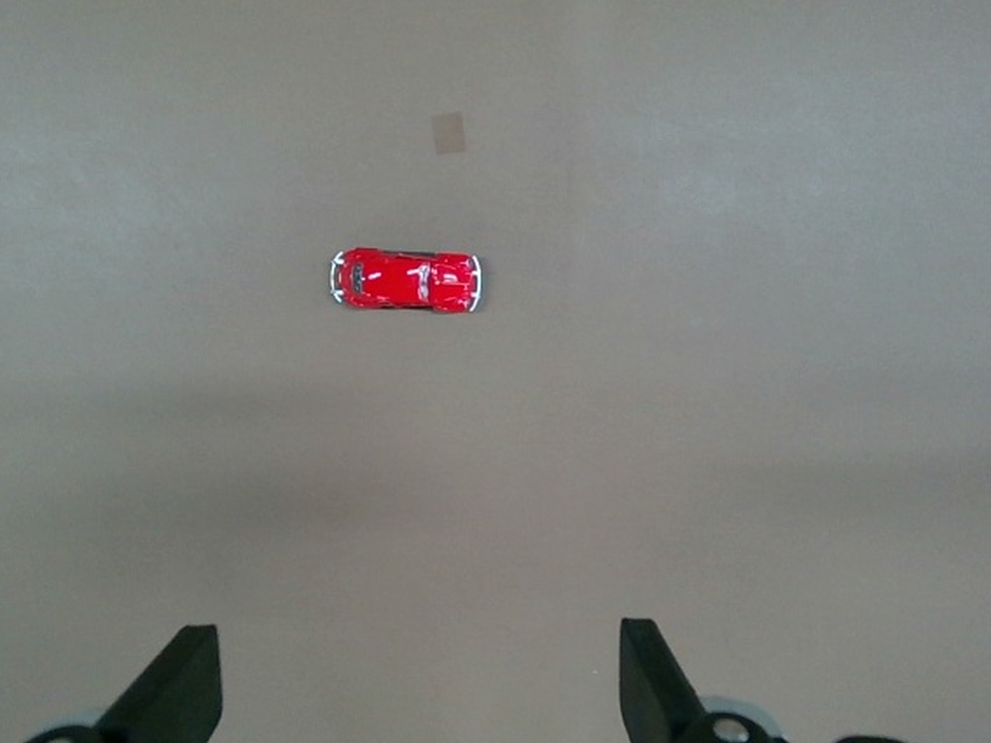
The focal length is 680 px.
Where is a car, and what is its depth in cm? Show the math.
Pixel: (369, 278)
Edge pixels: (330, 276), (478, 283)
Size in pixels = sqrt((478 - 330)^2 + (283 - 276)^2) = 148 px
True size: about 11.6 cm
Distance = focal length * true size / size in pixels = 680 * 11.6 / 148 = 53.3 cm
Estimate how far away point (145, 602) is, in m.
0.59
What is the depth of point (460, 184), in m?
0.53
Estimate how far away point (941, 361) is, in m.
0.54
